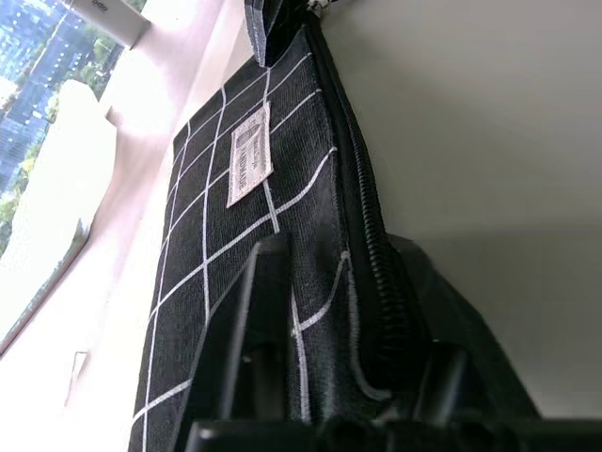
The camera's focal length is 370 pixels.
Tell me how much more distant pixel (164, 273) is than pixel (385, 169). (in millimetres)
~40 mm
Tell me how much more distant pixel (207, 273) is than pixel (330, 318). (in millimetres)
~53 mm
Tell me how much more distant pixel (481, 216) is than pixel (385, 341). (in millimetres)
~22 mm
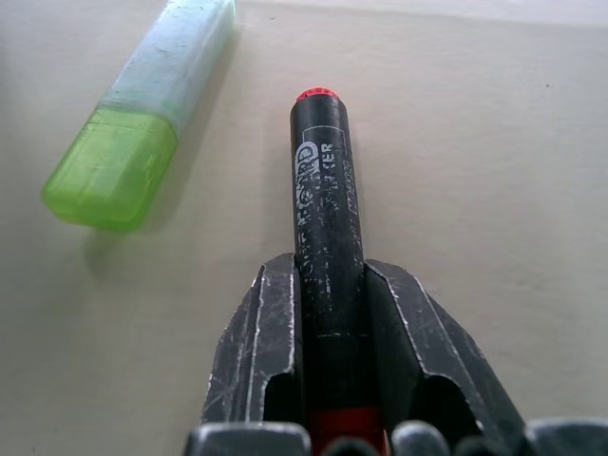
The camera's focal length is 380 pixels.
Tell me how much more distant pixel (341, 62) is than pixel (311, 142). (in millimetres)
~47 mm
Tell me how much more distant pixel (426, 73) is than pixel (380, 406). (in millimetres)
~77 mm
